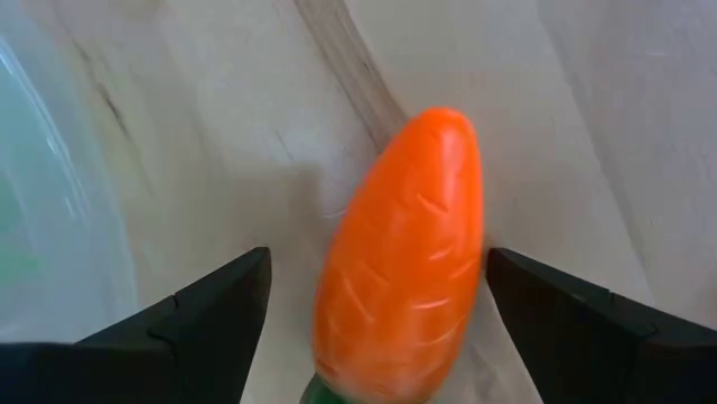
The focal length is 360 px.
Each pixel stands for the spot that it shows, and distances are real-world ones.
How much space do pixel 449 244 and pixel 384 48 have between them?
5.5cm

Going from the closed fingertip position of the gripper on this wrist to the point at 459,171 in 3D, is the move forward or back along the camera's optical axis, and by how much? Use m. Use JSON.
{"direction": "back", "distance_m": 0.023}

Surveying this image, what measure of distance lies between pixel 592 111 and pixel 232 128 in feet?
0.333

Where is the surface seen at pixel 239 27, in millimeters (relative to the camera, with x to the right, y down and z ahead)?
(-33, -48, 102)

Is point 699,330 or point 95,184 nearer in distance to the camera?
point 699,330

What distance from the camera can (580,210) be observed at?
105 millimetres

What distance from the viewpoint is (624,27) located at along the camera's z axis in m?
0.094

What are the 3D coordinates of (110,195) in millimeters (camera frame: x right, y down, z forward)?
(-79, -2, 116)

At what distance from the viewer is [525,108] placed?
10.0 centimetres

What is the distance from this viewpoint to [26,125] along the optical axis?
113 millimetres

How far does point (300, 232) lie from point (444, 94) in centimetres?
5.8

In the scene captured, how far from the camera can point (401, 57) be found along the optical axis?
0.329 feet

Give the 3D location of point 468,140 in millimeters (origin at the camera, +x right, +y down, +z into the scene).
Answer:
(27, -14, 88)

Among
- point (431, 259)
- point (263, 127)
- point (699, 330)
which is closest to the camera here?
point (699, 330)

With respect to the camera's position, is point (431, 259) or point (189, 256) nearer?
point (431, 259)

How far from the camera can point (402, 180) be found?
8.6cm

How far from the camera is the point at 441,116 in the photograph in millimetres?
87

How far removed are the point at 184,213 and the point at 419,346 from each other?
0.081m

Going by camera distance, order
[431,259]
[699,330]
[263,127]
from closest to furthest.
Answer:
[699,330], [431,259], [263,127]

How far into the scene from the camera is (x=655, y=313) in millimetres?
67

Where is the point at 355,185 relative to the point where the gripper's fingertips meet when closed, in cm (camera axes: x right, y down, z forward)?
(-1.1, -2.3, 0.0)

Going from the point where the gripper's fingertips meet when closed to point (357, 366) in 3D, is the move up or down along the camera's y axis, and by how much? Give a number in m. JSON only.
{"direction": "down", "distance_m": 0.024}

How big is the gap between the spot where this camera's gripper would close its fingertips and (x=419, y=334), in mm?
24

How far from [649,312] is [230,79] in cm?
11.3

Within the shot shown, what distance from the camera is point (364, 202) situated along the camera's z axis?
0.092 m

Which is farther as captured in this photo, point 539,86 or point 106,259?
point 106,259

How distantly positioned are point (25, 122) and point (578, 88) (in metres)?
0.164
